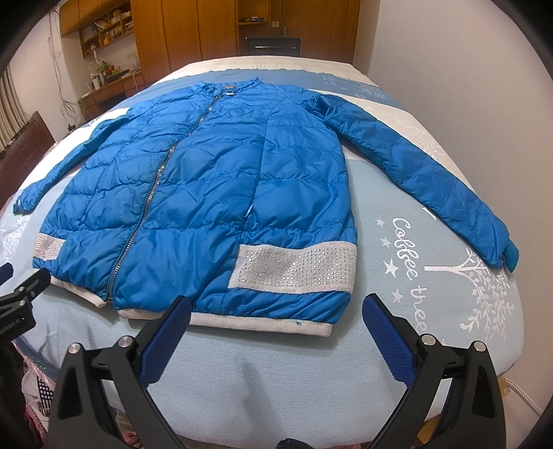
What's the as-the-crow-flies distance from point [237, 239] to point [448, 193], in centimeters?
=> Looks like 32.0 centimeters.
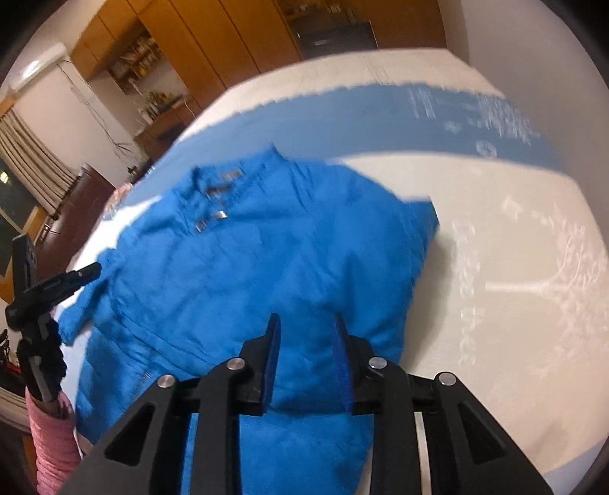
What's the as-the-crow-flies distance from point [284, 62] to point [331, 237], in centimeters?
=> Looks like 192.1 centimeters.
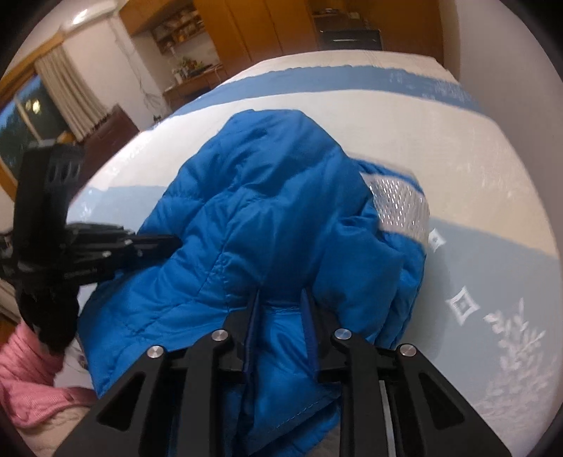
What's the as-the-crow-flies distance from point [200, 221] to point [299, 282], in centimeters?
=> Looks like 8.0 centimeters.
